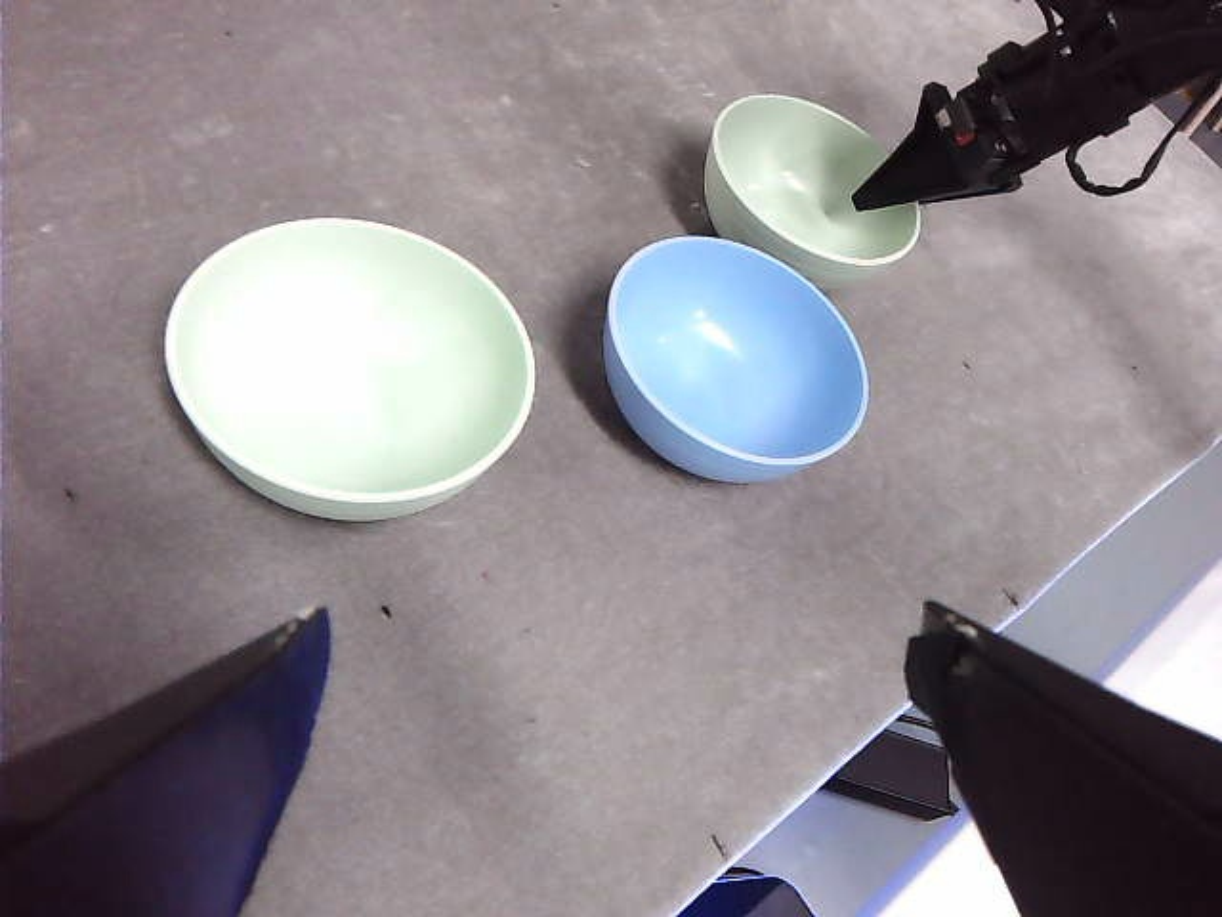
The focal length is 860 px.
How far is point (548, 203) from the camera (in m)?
0.508
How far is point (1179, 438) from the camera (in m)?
0.597
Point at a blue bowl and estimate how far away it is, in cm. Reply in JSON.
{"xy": [736, 367], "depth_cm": 47.3}
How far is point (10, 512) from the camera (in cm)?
32.0
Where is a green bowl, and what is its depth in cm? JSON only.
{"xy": [350, 367], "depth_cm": 39.1}
